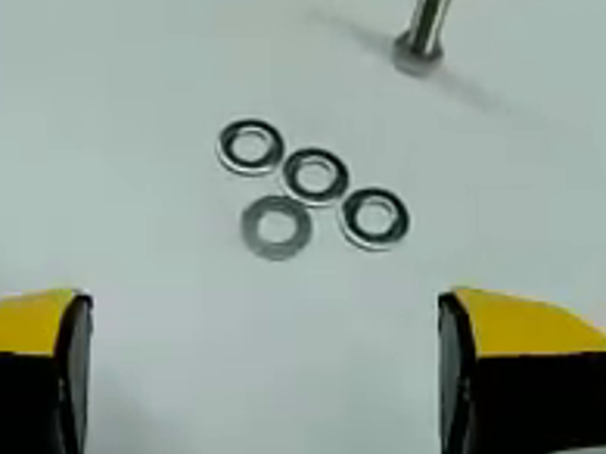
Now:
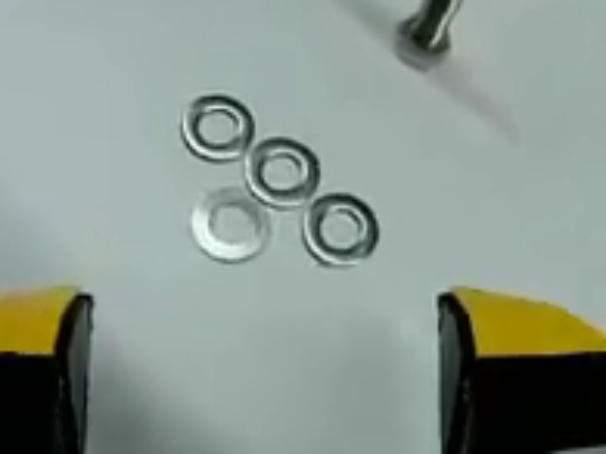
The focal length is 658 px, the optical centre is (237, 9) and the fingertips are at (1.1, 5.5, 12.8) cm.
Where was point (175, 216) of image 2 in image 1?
[221, 225]
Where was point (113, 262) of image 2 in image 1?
[168, 274]
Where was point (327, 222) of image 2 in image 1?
[361, 214]
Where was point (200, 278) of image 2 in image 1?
[245, 276]
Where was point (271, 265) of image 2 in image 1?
[312, 257]
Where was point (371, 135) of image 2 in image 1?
[386, 137]
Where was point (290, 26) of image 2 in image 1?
[298, 54]
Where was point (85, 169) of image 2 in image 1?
[131, 196]
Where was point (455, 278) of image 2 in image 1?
[459, 275]
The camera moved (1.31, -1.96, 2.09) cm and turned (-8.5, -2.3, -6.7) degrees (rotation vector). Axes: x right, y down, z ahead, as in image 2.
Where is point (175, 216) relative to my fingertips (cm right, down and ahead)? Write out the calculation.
In image 1: (221, 225)
Lens distortion: small
Corrected for the turn = (221, 225) rotated by (8.5, 2.3, 6.7) degrees = (229, 120)
Disparity in y = 120 - 216 = -96 px
Pixels from centre = 120 - 9 = 111 px
Depth = (focal length * move down - pixels from centre * move ahead) / disparity = (658 * (-1.96) - 111 * 2.09) / (-96) = (-1289.68 - 231.99) / (-96) = -1521.67 / (-96) = 15.9 cm
Right of the camera ≈ -1.6 cm
Down from the camera ≈ 5.2 cm
Offset = (right, down, depth) - fingertips = (-1.6, 5.2, 15.9) - (1.1, 5.5, 12.8) = (-2.7, -0.3, 3.1) cm
Between the fingers? no
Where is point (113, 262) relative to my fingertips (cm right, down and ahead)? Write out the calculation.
In image 1: (168, 274)
Lens distortion: significant, but it mostly cancels in the depth
Corrected for the turn = (168, 274) rotated by (8.5, 2.3, 6.7) degrees = (174, 158)
Disparity in y = 158 - 262 = -104 px
Pixels from centre = 158 - 9 = 149 px
Depth = (focal length * move down - pixels from centre * move ahead) / disparity = (658 * (-1.96) - 149 * 2.09) / (-104) = (-1289.68 - 311.41) / (-104) = -1601.09 / (-104) = 15.4 cm
Right of the camera ≈ -3.1 cm
Down from the camera ≈ 6.3 cm
Offset = (right, down, depth) - fingertips = (-3.1, 6.3, 15.4) - (1.1, 5.5, 12.8) = (-4.2, 0.8, 2.6) cm
Between the fingers? no
